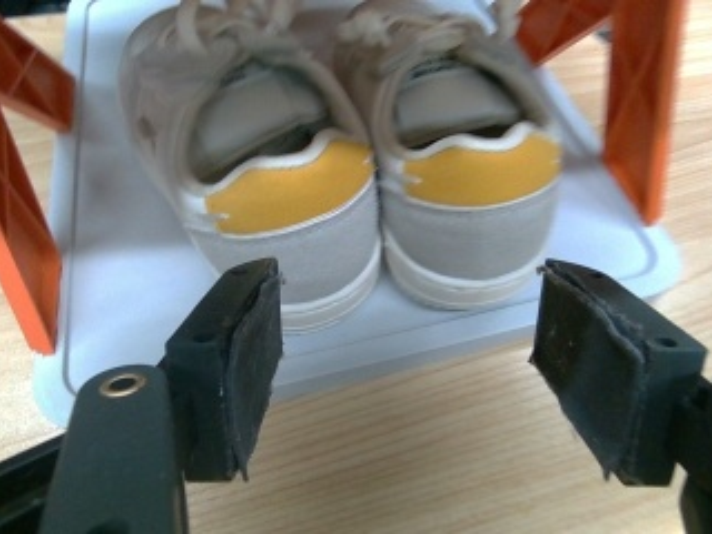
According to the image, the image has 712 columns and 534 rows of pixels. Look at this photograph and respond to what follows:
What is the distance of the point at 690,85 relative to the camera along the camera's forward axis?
0.268m

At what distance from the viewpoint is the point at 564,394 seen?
8.7 cm

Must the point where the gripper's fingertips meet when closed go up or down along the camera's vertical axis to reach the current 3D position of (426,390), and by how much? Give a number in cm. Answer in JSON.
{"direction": "down", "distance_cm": 3.7}

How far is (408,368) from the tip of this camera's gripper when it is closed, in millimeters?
69

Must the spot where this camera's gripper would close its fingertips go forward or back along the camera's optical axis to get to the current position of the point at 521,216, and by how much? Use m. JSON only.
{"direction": "forward", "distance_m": 0.026}

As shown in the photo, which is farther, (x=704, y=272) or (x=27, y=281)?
(x=704, y=272)

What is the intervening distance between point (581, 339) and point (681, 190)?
192 mm

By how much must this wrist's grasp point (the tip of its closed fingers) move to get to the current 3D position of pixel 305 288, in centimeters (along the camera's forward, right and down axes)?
(3.7, -2.7, -0.1)

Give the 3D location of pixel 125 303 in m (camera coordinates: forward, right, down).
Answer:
(0.178, -0.084, 0.013)

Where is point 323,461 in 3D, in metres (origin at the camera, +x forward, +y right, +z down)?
(0.159, -0.011, 0.064)

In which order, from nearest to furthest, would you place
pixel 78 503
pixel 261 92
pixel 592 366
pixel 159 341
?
pixel 78 503, pixel 592 366, pixel 261 92, pixel 159 341

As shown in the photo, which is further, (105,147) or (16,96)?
(105,147)

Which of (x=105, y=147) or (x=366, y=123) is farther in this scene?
(x=105, y=147)

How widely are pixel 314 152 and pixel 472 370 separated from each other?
100 millimetres

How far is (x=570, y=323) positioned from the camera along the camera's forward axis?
3.32 inches

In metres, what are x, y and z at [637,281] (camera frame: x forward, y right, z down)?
(0.186, 0.110, 0.006)

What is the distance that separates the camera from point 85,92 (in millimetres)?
236

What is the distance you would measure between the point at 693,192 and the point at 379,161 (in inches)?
6.75

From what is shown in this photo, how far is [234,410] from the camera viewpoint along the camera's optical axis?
0.072 m

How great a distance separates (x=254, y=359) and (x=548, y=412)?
127 millimetres

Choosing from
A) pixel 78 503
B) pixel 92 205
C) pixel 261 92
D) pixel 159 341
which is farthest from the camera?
pixel 92 205

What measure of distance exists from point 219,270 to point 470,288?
0.263 feet

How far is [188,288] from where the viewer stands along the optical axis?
18.2 cm

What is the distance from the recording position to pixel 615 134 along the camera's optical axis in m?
0.206

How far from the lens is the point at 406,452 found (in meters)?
0.161

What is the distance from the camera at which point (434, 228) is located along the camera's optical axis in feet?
0.469

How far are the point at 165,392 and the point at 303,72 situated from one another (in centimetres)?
11.8
